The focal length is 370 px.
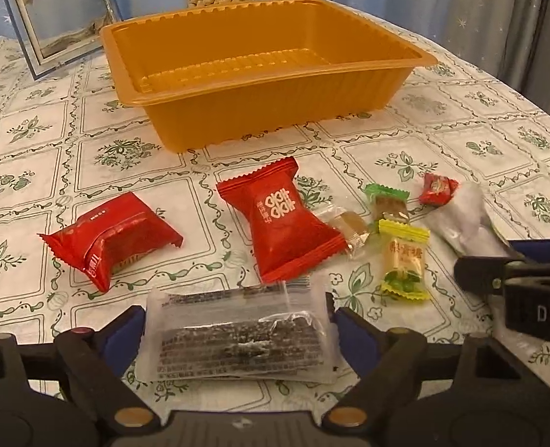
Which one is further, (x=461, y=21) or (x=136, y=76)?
(x=461, y=21)

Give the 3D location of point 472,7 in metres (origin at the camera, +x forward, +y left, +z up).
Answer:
(0.981, -0.716, 0.753)

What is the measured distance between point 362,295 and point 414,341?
0.092 m

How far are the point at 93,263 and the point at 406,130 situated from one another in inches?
10.80

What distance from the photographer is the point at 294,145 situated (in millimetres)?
279

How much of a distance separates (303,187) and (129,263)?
0.398ft

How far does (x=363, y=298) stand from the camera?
183mm

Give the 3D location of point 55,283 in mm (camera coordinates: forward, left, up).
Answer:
(176, 122, -34)

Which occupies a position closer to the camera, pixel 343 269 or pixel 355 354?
pixel 355 354

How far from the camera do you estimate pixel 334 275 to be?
19.3cm

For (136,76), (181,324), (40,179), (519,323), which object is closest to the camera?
(519,323)

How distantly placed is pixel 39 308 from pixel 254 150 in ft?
0.609

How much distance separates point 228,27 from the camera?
0.371m

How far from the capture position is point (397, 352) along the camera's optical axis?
0.087m

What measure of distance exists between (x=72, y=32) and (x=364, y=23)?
37.3cm

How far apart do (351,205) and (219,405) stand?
0.487ft

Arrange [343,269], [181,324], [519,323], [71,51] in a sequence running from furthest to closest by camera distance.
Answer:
[71,51], [343,269], [181,324], [519,323]

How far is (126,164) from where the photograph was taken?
0.842ft

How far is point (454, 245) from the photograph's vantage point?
20.0 cm

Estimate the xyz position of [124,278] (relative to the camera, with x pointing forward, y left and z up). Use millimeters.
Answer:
(183, 80, -30)

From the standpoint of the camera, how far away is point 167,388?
140 millimetres

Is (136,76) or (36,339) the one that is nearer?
(36,339)

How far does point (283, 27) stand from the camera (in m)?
0.399
